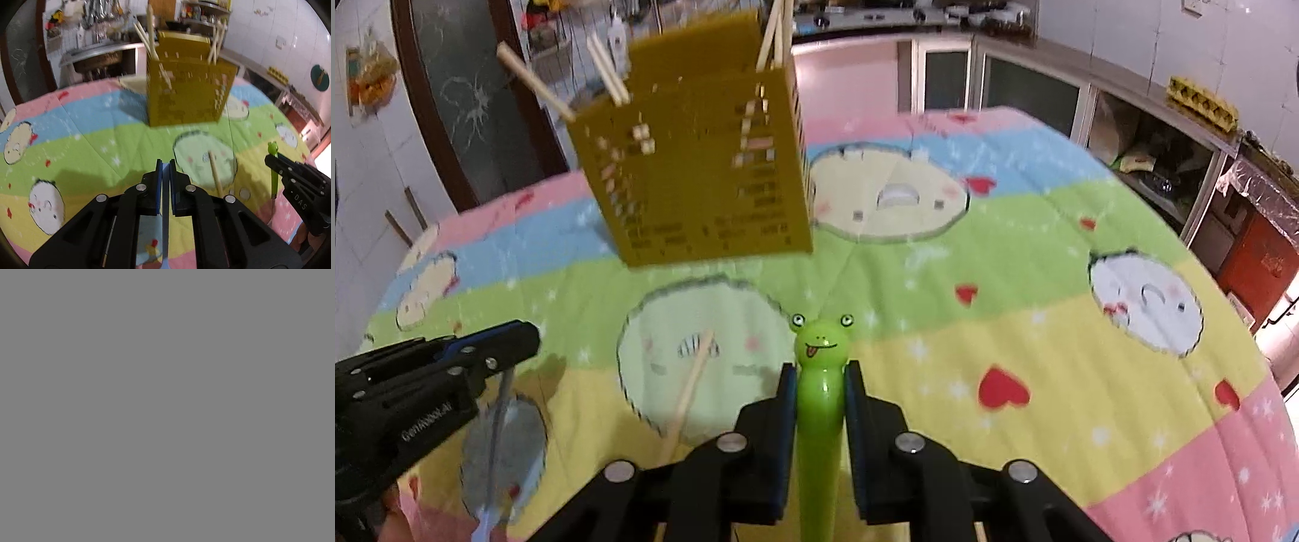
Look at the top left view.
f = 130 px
Q: Let me know the depth of the yellow perforated utensil holder seen at 186,93. Use metres.
A: 0.197
Q: What is the depth value of the surface at 120,29? Use metres.
A: 1.003
Q: For this image, determine the depth of the surface at 151,39. Use metres.
A: 0.118
Q: Which sits in front relative to the camera, the surface at 186,90 or the surface at 250,132?
A: surface at 186,90
Q: Estimate the distance between the camera and the surface at 68,69. Use metres.
A: 0.621
Q: I'm trying to tell which is farther from the camera, the surface at 143,28 or the surface at 126,108.
A: surface at 143,28
